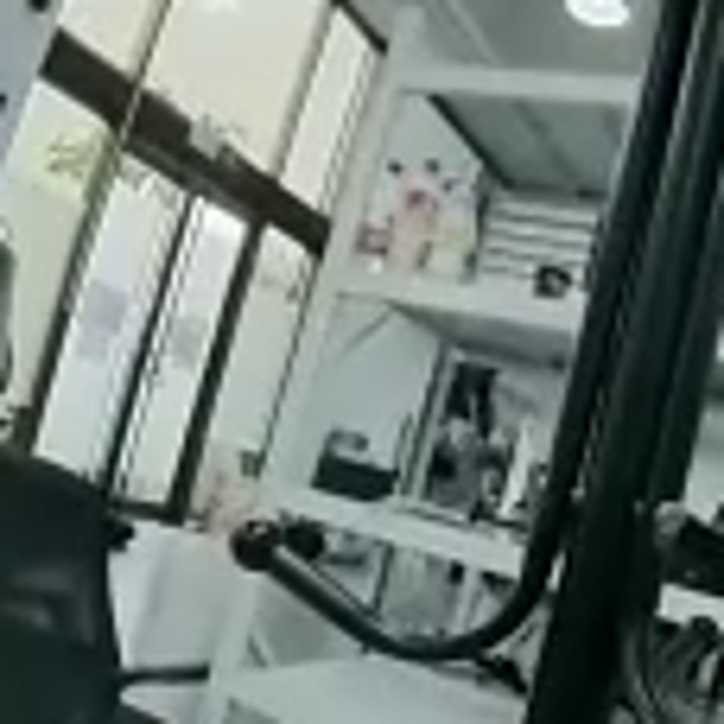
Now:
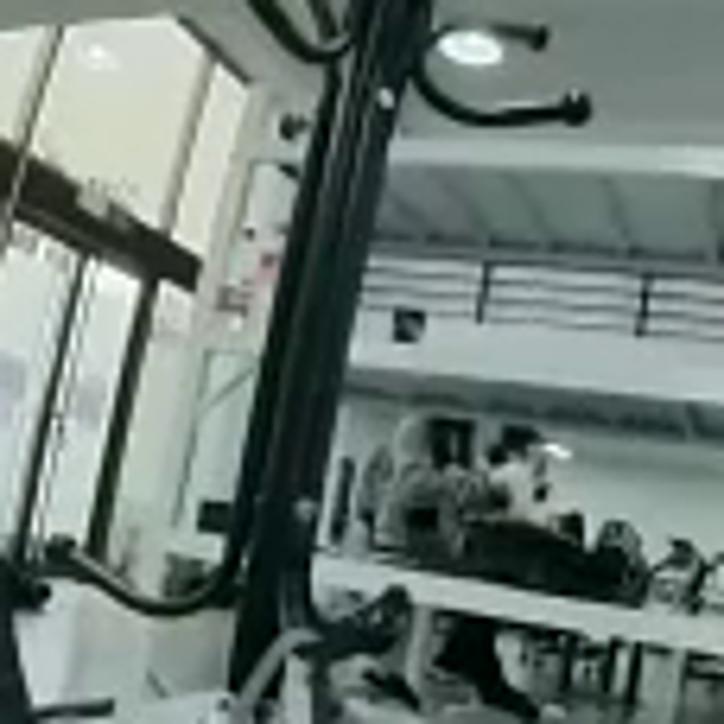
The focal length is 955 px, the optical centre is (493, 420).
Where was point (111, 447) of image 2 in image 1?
[203, 393]
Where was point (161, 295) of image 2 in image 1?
[267, 240]
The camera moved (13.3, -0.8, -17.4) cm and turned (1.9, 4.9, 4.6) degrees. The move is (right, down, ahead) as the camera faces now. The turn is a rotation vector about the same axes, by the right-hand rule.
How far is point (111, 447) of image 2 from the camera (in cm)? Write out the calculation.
In image 1: (203, 393)
Lens distortion: too large to triangulate
Estimated depth ≈ 494.9 cm
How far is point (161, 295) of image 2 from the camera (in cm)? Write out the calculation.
In image 1: (267, 240)
Lens distortion: too large to triangulate
Estimated depth ≈ 502.9 cm
